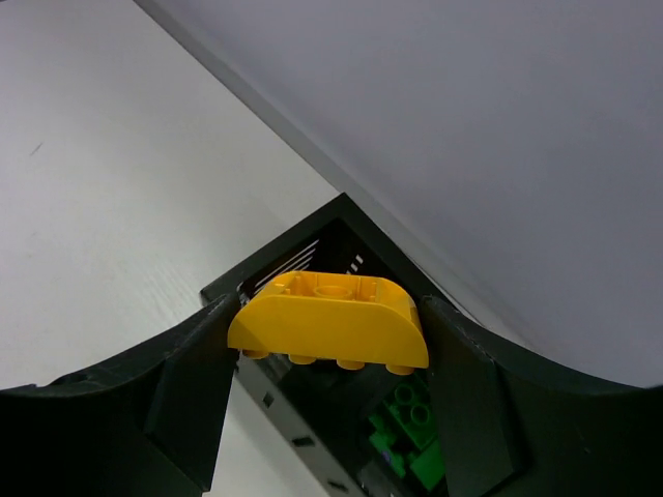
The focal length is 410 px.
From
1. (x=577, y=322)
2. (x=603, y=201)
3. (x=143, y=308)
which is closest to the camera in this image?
(x=603, y=201)

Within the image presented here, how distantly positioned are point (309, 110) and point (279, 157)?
66 mm

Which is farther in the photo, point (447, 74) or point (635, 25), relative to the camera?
point (447, 74)

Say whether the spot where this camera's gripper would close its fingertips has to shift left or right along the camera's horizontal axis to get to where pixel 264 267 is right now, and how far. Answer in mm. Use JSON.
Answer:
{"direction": "left", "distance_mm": 34}

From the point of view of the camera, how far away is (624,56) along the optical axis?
0.22m

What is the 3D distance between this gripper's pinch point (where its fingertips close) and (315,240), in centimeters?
10.2

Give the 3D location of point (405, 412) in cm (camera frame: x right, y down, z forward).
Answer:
(5.1, 10.9, 26.7)

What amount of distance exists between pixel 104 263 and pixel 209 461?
272 millimetres

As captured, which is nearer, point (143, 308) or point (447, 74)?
point (447, 74)

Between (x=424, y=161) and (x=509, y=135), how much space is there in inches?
3.32

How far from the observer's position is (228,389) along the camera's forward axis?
5.12 inches

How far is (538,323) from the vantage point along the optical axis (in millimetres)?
376

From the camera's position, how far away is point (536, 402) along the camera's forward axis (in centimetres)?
6.1

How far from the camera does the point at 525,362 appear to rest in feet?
0.27

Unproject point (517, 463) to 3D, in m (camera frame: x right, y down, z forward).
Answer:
(0.032, 0.036, 0.067)

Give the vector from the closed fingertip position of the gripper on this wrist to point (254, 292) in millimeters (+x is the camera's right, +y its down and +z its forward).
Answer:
(-40, 4, 75)

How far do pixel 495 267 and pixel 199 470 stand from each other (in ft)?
1.09

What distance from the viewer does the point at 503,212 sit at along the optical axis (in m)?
0.33

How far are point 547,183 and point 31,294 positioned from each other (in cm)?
39.6

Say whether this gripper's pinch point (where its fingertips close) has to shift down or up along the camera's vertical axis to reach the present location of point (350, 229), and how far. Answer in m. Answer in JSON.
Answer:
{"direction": "up", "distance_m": 0.031}

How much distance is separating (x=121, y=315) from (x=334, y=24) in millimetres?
296

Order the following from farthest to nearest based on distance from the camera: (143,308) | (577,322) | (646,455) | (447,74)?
(577,322) > (143,308) > (447,74) > (646,455)

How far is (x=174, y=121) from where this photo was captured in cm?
40.9

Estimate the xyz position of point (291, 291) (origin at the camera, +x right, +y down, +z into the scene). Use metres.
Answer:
(-0.012, 0.015, 0.136)

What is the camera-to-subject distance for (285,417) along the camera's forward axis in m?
0.23

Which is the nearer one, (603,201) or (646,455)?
(646,455)

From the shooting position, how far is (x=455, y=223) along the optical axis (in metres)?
0.38
